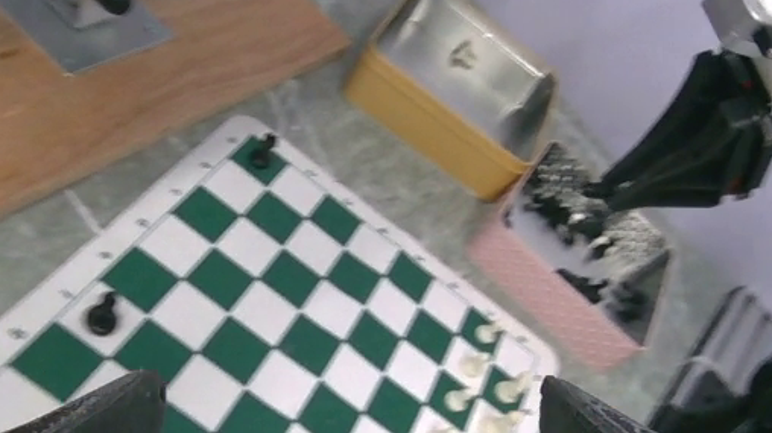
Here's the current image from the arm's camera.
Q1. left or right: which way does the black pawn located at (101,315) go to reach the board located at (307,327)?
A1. right

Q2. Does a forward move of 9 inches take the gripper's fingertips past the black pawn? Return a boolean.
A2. true

